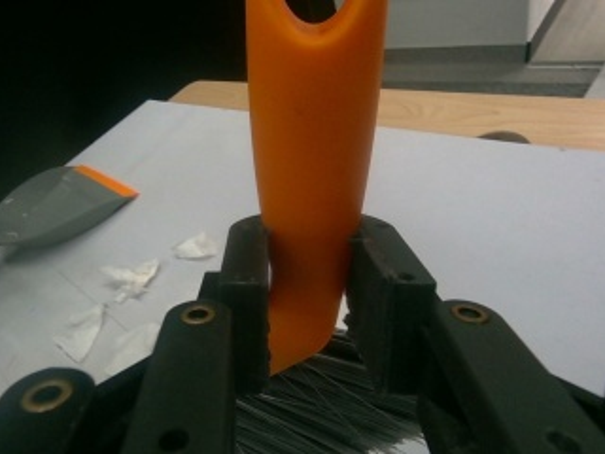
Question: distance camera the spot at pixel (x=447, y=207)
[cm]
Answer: Approx. 32.2 centimetres

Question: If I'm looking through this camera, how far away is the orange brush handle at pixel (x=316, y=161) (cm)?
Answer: Approx. 8.4 centimetres

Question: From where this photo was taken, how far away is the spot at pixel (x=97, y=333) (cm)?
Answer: Approx. 33.4 centimetres

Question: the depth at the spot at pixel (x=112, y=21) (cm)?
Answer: Approx. 77.9 centimetres

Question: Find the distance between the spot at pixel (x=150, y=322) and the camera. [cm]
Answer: Approx. 32.7 centimetres

